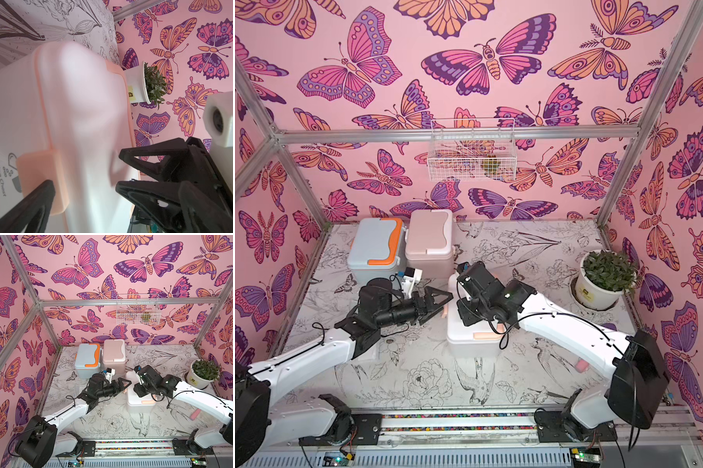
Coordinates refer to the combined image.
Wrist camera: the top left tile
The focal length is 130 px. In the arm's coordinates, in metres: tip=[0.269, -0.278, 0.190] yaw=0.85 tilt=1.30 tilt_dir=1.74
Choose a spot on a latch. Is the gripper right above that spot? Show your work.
Latch: at (38, 177)
Going straight down, the gripper lands at: (84, 186)
Gap right in the picture ≈ -0.026 m
Gap up in the picture ≈ 0.007 m
Picture right, in the arm's axes = (cos(yaw), sin(yaw)) = (cos(0.85), sin(0.85)) = (0.660, 0.751)
Picture up, in the arm's axes = (-sin(yaw), cos(yaw)) = (-0.751, 0.660)
Move = gap right × picture right + gap up × picture up = -0.026 × (0.660, 0.751) + 0.007 × (-0.751, 0.660) = (-0.022, -0.015) m
Goal = tip + move = (0.269, -0.278) + (-0.022, -0.015) = (0.247, -0.293) m
Distance to move = √((-0.022)² + (-0.015)²) = 0.027 m
Lined up (within 0.02 m)? 0.027 ≥ 0.02, so no
